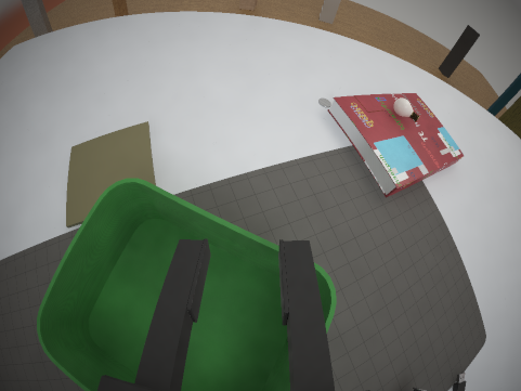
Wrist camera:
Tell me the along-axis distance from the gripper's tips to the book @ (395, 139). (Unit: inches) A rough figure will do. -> 7 in ahead.
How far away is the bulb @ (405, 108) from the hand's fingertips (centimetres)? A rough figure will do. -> My estimate: 29 cm.
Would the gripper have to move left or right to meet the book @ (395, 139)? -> Right, I think.
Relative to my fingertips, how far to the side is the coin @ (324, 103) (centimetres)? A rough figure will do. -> For the coin @ (324, 103): 9 cm right.
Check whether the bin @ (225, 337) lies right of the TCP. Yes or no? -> No
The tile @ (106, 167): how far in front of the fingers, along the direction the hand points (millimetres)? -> Approximately 106 mm.
